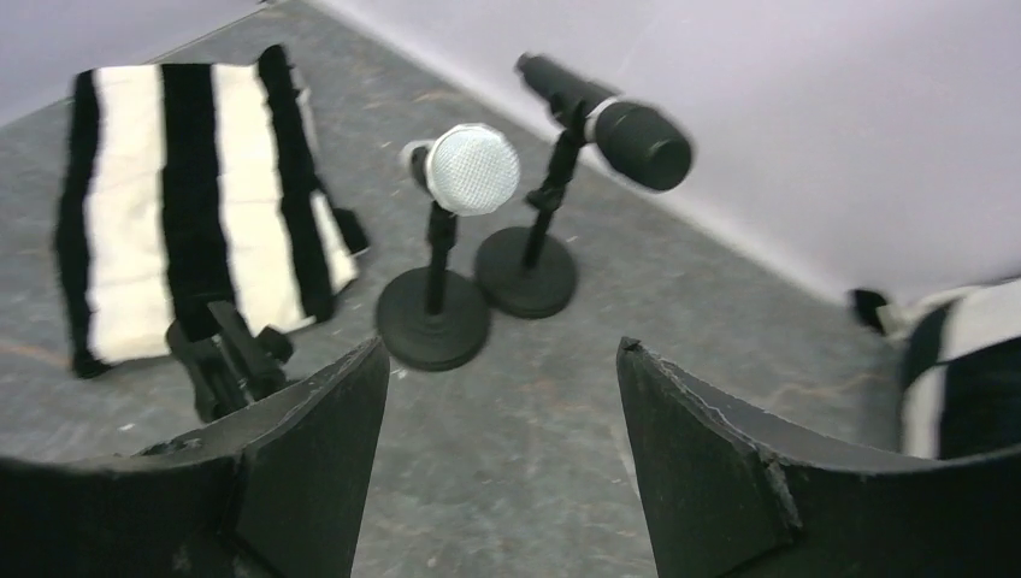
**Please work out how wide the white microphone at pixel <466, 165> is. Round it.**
5 cm

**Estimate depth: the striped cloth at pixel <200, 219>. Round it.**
49 cm

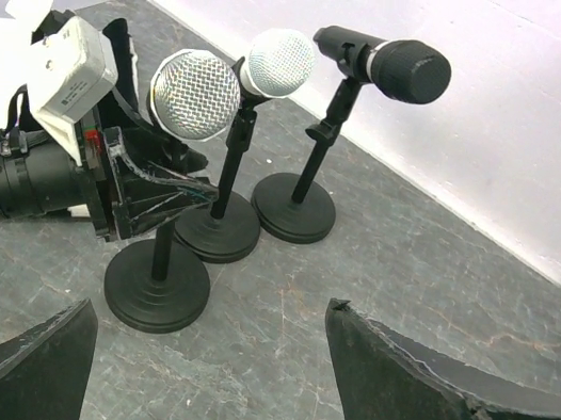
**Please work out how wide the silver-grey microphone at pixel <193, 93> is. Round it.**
5 cm

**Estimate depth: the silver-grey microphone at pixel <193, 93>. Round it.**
24 cm

